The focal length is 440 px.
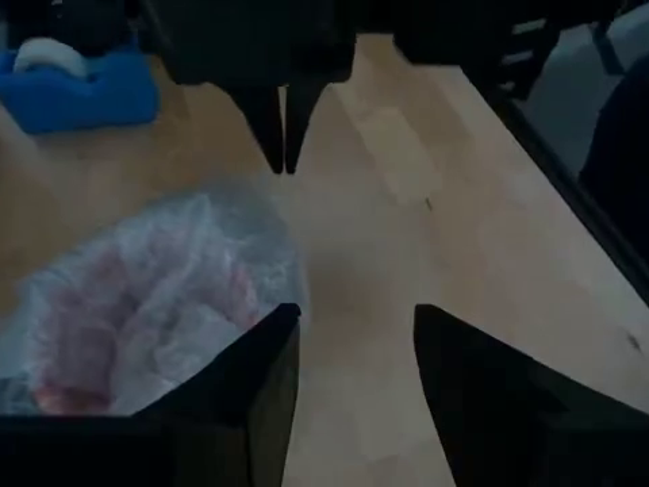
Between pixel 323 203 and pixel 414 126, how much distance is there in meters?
0.111

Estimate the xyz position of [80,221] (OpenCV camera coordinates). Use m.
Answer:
(-0.183, -0.017, 0.322)

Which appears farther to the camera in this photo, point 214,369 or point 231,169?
point 231,169

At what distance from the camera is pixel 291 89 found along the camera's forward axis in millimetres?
215

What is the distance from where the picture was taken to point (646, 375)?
26.2 cm

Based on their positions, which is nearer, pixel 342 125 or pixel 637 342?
pixel 637 342

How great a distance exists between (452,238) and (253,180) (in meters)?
0.155

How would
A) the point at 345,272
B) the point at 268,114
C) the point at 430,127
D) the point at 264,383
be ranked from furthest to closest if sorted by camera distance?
the point at 430,127 → the point at 345,272 → the point at 268,114 → the point at 264,383

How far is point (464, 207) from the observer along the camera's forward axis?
0.327m

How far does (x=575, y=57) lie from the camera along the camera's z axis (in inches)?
62.11

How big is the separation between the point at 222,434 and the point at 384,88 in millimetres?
392

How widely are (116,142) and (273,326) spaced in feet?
1.106

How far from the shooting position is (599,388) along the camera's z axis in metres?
0.258

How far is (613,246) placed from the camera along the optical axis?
12.16 inches

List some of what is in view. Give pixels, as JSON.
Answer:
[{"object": "wrapped mug", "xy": [135, 311]}]

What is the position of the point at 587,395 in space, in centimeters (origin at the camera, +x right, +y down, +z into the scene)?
(3.8, 2.2, 6.3)

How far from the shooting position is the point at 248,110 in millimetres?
229

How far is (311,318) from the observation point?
0.920ft
